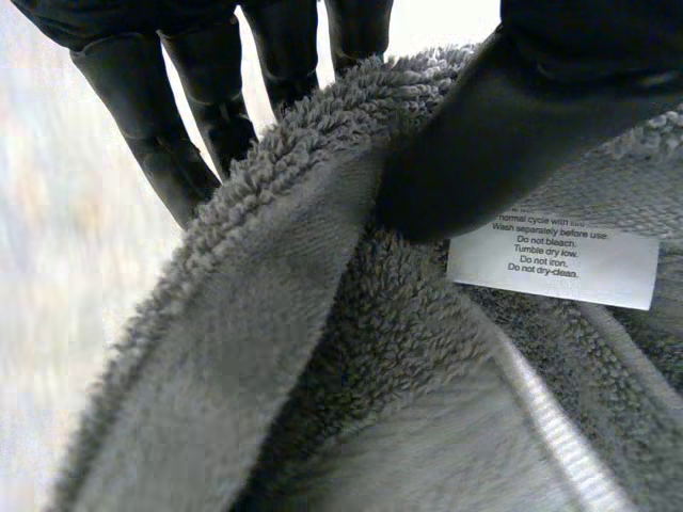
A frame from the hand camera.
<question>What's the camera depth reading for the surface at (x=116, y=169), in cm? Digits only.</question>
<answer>48.7</answer>
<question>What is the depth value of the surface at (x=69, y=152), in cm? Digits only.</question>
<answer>46.9</answer>
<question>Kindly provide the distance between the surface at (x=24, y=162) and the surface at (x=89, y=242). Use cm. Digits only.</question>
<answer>10.6</answer>
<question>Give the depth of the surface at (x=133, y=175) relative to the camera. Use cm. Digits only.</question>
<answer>49.5</answer>
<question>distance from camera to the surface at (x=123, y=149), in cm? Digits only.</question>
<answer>49.0</answer>
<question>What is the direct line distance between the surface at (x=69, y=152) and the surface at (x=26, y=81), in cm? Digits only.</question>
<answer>8.4</answer>
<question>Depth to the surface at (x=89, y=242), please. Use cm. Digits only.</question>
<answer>47.7</answer>
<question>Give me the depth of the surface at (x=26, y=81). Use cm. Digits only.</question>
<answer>45.6</answer>
